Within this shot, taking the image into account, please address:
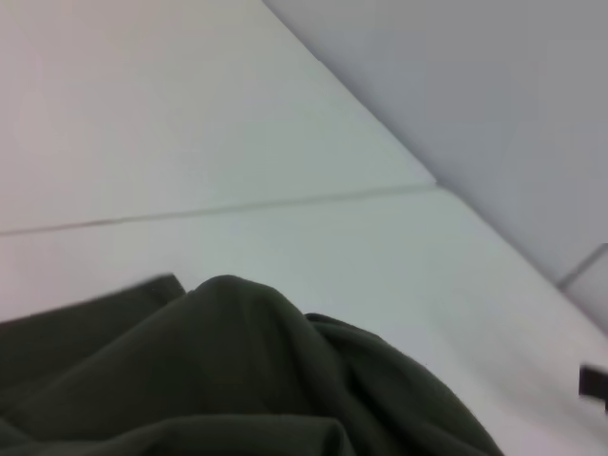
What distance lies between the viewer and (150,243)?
364mm

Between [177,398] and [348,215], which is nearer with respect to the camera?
[177,398]

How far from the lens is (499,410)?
16.15 inches

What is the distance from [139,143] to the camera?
43.5 cm

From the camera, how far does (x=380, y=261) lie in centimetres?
48.0

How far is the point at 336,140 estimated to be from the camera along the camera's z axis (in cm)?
61.5

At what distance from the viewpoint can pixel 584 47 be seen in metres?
0.564

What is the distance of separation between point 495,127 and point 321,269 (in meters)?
0.314

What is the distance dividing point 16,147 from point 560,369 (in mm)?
449

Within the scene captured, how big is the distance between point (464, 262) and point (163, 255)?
0.307m

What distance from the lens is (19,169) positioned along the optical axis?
0.355 meters

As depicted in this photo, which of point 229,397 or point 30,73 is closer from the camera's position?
point 229,397

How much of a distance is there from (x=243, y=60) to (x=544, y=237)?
379 millimetres

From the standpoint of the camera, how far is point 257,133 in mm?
539

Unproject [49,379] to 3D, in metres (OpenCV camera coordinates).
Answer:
(-0.113, 0.068, 0.267)

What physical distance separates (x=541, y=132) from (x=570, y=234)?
109 millimetres

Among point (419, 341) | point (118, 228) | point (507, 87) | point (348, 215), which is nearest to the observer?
point (118, 228)

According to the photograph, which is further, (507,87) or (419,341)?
(507,87)

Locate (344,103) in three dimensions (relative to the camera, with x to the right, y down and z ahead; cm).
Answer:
(5.7, -15.7, 70.6)

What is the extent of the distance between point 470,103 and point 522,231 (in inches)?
5.99

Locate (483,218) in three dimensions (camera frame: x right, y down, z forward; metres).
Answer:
(0.210, -0.016, 0.657)

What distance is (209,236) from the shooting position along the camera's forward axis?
397mm

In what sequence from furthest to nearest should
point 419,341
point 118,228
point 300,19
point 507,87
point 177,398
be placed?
point 300,19, point 507,87, point 419,341, point 118,228, point 177,398
